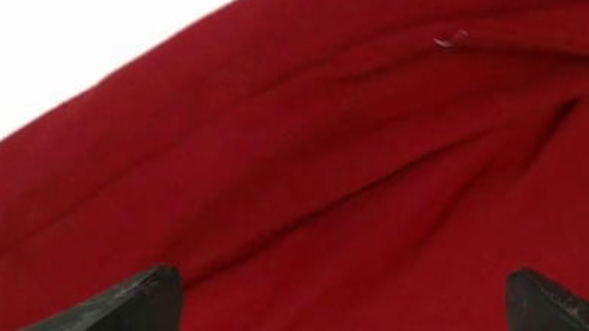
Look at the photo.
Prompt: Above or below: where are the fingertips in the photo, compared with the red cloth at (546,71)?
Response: below

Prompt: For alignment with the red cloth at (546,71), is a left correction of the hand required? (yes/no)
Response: no

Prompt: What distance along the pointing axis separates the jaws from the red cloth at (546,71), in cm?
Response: ~8.4 centimetres

